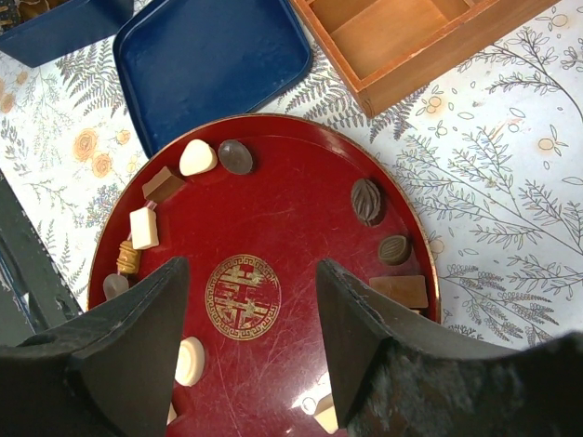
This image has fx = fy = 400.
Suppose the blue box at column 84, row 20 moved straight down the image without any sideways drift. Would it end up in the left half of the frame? yes
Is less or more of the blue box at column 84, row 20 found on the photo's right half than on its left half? less
